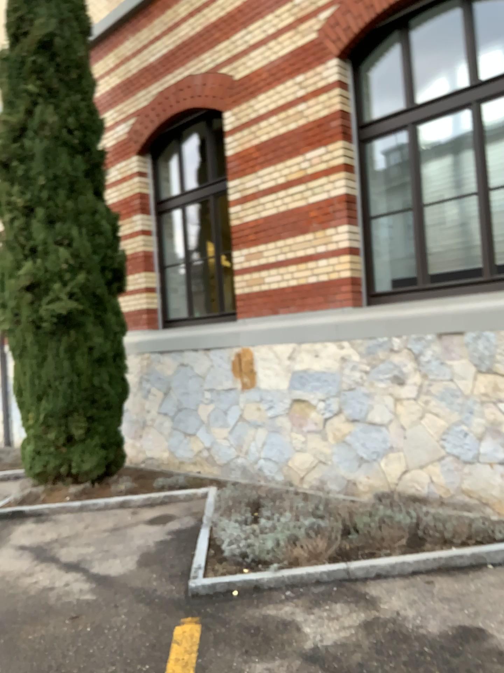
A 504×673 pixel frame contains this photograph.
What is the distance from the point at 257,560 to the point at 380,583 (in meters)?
0.79

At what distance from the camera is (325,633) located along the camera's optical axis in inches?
115

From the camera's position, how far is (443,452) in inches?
180

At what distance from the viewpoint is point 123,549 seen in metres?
4.45

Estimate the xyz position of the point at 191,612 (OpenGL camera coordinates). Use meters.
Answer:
(-0.34, -1.64, -3.28)

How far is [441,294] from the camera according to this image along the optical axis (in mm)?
4992

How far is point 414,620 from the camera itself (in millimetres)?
2953

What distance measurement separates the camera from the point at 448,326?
4.53 m

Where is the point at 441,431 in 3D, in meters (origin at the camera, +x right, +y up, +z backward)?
(1.54, -0.82, -4.57)

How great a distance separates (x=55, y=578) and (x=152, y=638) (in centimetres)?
130

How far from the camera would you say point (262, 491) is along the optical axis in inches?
185

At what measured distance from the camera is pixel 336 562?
12.0ft

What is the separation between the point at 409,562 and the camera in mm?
3564

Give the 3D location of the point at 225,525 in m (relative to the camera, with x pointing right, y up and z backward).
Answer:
(-0.18, -1.44, -4.14)

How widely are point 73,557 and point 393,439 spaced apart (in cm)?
278
